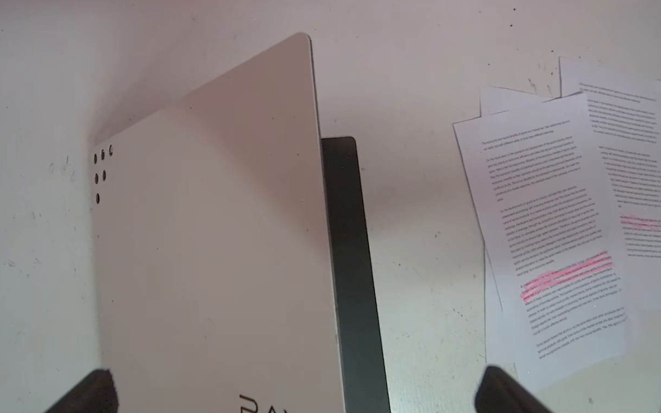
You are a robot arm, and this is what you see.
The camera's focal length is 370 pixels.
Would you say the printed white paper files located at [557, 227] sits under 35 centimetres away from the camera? no
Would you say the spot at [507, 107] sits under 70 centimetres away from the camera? yes
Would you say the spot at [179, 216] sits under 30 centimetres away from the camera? yes
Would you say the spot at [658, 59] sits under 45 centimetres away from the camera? no
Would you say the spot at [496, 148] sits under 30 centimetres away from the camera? no
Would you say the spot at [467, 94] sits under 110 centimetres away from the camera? yes
